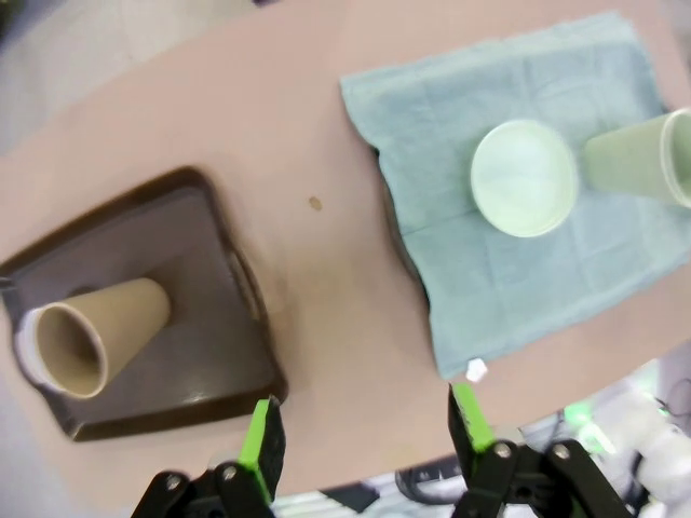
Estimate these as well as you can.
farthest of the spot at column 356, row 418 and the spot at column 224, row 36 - The spot at column 356, row 418.
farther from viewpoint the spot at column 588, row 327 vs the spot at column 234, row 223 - The spot at column 588, row 327.
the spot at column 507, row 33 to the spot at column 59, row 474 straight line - 89 centimeters.
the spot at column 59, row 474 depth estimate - 44 centimeters.
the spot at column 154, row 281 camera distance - 40 centimeters.
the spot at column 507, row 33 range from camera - 38 centimeters.
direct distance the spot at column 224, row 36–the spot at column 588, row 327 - 59 centimeters.
